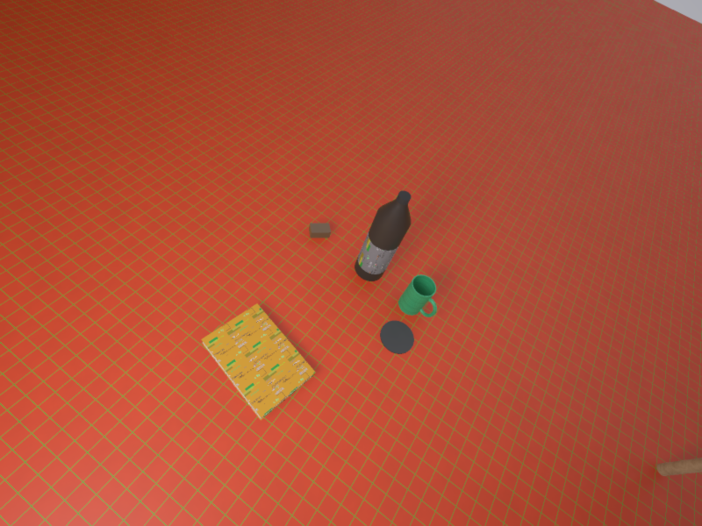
Measured point to point, the bottle near (383, 238) and the book near (258, 359) are 0.410 meters apart.
From the lens, the mug near (416, 301) is about 1.000 meters away.
Seen from the camera, the coaster near (397, 337) lies further off than the spot at pixel (241, 354) by about 0.138 meters.
The distance from the camera to the bottle near (383, 238) is 0.933 meters.
The camera sees the book near (258, 359) at a depth of 0.877 meters.
